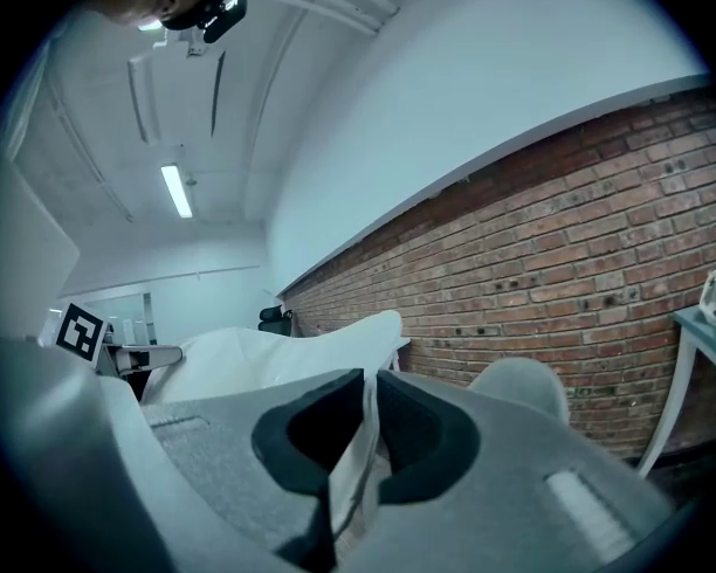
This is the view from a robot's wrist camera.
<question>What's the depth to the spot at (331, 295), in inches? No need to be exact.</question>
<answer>67 inches</answer>
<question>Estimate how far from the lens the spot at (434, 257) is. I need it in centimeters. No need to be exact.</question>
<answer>80 centimeters</answer>
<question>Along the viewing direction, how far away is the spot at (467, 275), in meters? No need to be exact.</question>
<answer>0.68 meters</answer>
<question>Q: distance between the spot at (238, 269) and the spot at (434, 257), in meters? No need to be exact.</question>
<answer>3.65 meters</answer>
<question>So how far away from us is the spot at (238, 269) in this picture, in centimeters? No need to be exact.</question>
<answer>317 centimeters</answer>
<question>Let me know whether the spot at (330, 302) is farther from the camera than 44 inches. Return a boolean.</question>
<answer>true</answer>
